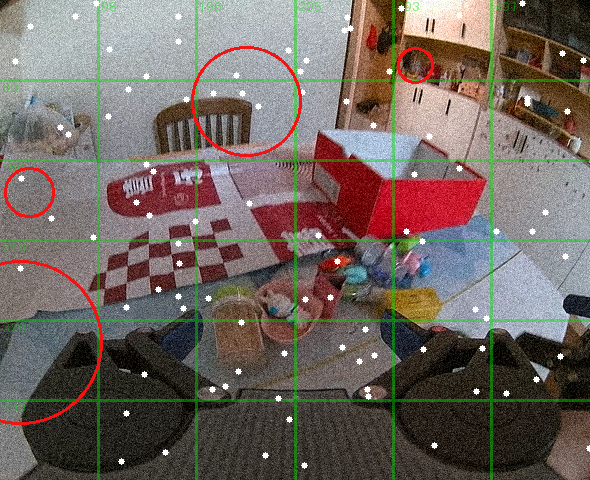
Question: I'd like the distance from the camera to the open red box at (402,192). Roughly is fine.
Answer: Roughly 37 cm.

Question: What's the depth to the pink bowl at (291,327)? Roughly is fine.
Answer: Roughly 27 cm.

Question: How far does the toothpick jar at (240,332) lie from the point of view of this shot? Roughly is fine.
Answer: Roughly 24 cm.

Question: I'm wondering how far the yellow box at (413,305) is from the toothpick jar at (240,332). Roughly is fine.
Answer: Roughly 19 cm.

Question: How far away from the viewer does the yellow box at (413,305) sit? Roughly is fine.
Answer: Roughly 28 cm.

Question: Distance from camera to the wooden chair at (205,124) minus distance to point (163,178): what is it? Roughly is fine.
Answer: Roughly 70 cm.

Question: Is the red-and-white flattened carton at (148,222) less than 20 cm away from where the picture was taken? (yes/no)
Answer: No.

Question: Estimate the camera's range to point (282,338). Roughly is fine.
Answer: Roughly 26 cm.

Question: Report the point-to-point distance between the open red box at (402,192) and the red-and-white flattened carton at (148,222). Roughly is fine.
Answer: Roughly 39 cm.

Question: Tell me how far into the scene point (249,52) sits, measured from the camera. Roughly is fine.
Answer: Roughly 105 cm.

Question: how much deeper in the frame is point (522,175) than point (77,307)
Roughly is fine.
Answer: Roughly 118 cm.

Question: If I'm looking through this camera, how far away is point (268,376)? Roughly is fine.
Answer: Roughly 24 cm.

